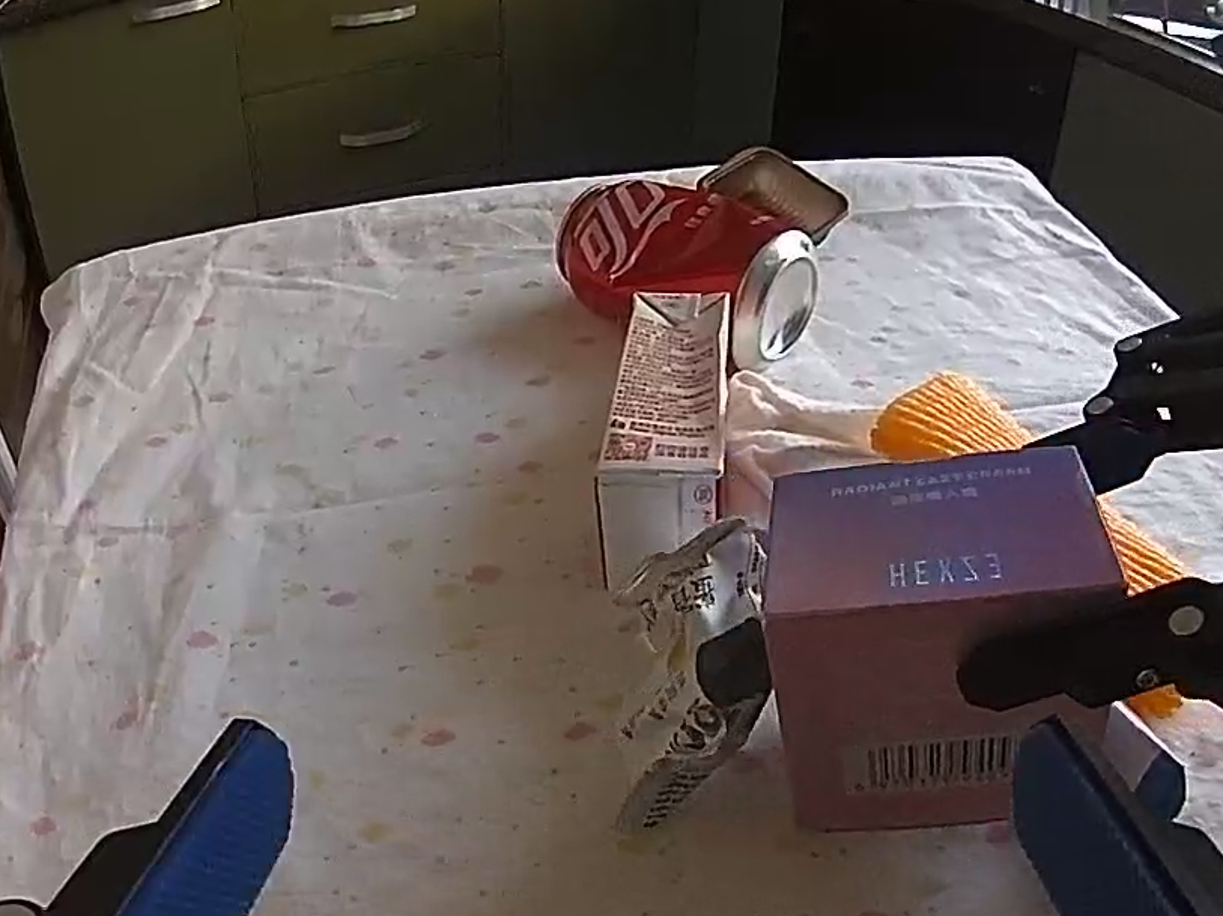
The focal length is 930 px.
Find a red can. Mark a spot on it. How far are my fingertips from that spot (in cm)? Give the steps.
Where the fingertips would meet: pixel (636, 725), depth ≈ 13.1 cm
Red can: pixel (635, 235), depth ≈ 40.8 cm
Ahead = object depth − fingertip depth = 40.8 − 13.1 = 27.7 cm
Right of the fingertips ≈ -0.1 cm
Down from the fingertips ≈ -14.7 cm
Total distance = √(ahead² + right² + down²) = √(27.7² + (-0.1)² + (-14.7)²) = 31.4 cm
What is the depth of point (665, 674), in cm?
23.1
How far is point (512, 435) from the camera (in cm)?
36.6
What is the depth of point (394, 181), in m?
1.56
